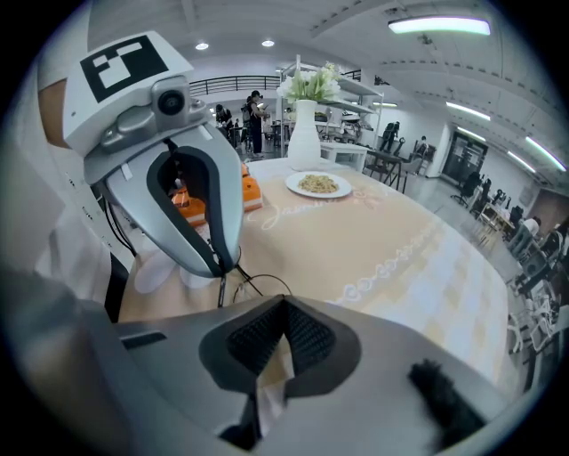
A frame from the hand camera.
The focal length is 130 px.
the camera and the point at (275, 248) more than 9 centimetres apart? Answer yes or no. yes
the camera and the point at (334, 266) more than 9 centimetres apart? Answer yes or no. yes
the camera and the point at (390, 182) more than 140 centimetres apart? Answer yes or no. yes
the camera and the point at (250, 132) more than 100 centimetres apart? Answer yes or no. yes
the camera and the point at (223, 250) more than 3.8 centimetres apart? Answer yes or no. yes
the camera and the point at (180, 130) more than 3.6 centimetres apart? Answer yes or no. yes
